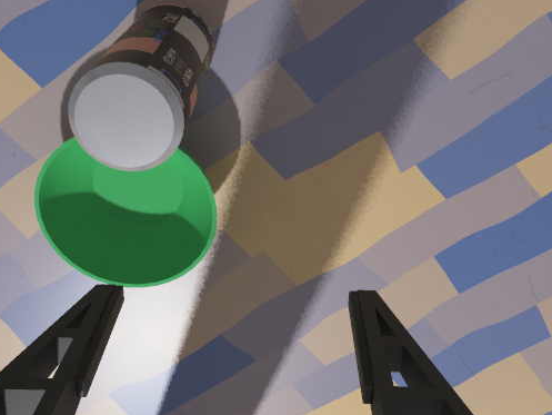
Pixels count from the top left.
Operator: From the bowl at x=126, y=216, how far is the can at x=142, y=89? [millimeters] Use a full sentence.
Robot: The straight-line distance between the bowl at x=126, y=216 and the can at x=142, y=89 is 197 millimeters.
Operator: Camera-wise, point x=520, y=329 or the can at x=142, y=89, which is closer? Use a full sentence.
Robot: When point x=520, y=329 and the can at x=142, y=89 are compared by distance to the camera, the closer is the can at x=142, y=89.
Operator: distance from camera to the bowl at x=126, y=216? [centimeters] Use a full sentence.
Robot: From the lens, the bowl at x=126, y=216 is about 46.5 centimeters away.
